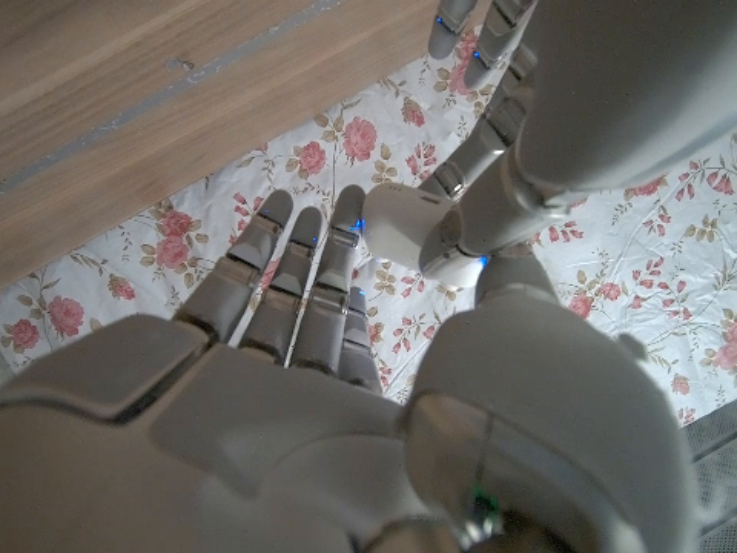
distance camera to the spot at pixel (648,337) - 715 millimetres
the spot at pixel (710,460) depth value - 1373 millimetres
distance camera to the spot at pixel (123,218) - 526 millimetres
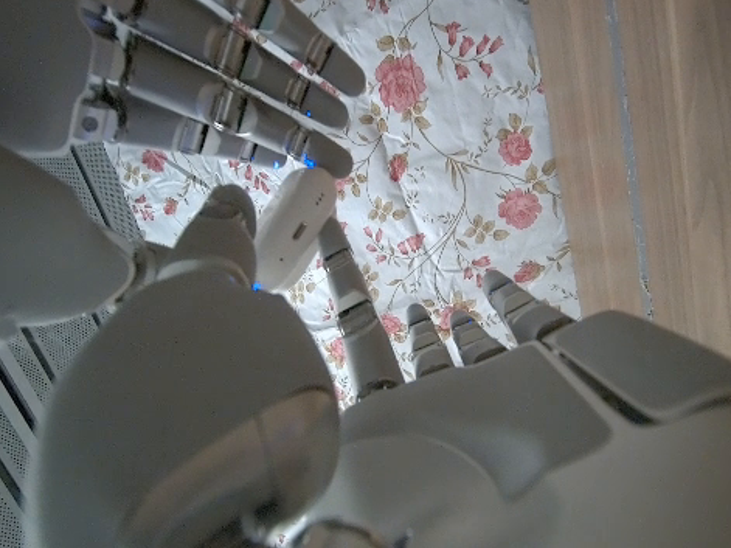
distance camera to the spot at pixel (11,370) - 1098 millimetres
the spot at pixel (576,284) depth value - 548 millimetres
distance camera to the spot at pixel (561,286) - 562 millimetres
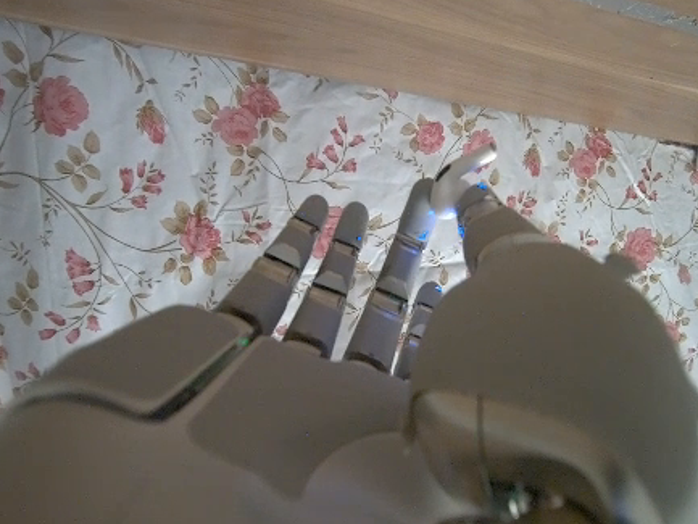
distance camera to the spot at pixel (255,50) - 482 millimetres
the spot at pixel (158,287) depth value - 563 millimetres
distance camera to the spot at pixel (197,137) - 548 millimetres
